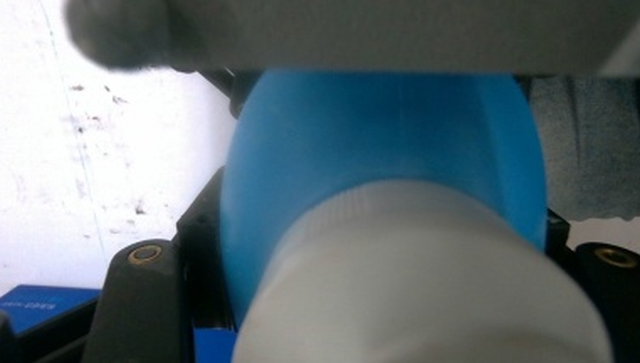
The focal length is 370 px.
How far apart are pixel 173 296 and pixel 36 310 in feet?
1.054

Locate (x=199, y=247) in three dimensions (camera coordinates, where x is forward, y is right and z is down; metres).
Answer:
(0.093, -0.031, 0.017)

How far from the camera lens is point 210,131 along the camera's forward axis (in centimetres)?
26.9

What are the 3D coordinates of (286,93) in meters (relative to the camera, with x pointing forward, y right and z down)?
(0.082, -0.008, -0.020)

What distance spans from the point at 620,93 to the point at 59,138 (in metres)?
0.471

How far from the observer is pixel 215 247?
9.4 cm

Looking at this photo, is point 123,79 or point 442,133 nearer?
point 442,133

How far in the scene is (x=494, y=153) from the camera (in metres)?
0.079

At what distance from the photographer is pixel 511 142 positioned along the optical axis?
81 millimetres

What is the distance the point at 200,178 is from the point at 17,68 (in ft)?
0.505

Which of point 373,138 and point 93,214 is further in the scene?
point 93,214

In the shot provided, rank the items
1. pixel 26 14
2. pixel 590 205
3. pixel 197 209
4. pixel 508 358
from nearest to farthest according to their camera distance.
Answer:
pixel 508 358 < pixel 197 209 < pixel 26 14 < pixel 590 205

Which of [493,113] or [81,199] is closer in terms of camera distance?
[493,113]

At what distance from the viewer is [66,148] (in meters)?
0.283

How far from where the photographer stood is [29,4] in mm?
247

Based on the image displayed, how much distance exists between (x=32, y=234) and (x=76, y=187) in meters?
0.069

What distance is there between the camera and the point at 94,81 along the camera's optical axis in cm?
26.3

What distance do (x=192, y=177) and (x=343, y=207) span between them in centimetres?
23.9

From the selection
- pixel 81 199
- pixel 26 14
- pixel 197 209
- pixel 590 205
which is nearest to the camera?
pixel 197 209

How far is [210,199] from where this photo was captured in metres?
0.102

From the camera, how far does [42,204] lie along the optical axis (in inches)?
11.93

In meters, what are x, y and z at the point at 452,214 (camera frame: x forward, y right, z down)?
(0.062, 0.023, 0.006)

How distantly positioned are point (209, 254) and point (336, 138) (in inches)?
1.77
